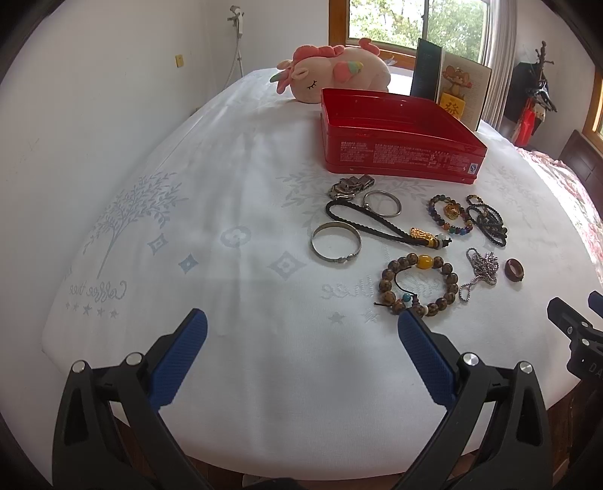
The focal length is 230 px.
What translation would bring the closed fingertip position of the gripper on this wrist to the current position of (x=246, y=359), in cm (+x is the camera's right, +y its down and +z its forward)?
(-4.2, 5.0, 2.9)

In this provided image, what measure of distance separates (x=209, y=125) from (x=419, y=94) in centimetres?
50.9

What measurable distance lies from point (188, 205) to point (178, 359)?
0.820 ft

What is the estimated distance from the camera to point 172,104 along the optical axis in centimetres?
107.6

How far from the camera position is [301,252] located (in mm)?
221

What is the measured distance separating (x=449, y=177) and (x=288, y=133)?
28.3 cm

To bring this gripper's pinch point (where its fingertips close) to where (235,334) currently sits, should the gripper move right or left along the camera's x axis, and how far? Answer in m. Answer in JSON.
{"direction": "left", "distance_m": 0.054}

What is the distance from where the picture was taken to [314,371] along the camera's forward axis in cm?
15.2

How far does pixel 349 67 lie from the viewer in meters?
0.413

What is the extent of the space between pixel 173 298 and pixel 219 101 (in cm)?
66.8

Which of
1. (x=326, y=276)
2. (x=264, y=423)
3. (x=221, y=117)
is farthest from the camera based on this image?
(x=221, y=117)

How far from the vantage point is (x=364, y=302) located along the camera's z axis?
18.5 cm

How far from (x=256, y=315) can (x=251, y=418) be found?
3.34 inches

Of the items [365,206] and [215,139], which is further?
[215,139]

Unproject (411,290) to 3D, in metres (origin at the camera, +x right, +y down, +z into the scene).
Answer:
(0.098, 0.038, 0.188)

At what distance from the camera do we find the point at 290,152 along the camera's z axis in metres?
0.342

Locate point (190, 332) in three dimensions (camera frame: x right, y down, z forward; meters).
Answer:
(-0.050, 0.037, 0.090)

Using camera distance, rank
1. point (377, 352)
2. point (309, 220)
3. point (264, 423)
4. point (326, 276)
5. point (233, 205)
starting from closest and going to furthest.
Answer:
point (264, 423)
point (377, 352)
point (326, 276)
point (309, 220)
point (233, 205)

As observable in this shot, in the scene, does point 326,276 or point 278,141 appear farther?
point 278,141

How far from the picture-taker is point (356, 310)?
0.594 feet

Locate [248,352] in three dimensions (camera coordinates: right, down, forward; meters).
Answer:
(-0.041, 0.081, 0.163)

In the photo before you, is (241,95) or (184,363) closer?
(184,363)

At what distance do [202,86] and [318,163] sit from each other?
1682 mm

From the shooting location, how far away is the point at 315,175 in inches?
11.72

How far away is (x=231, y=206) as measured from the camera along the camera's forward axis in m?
0.269

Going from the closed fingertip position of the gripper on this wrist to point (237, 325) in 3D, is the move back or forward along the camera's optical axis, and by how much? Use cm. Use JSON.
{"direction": "forward", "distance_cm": 4.7}

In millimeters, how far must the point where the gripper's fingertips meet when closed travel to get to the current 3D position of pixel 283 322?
55
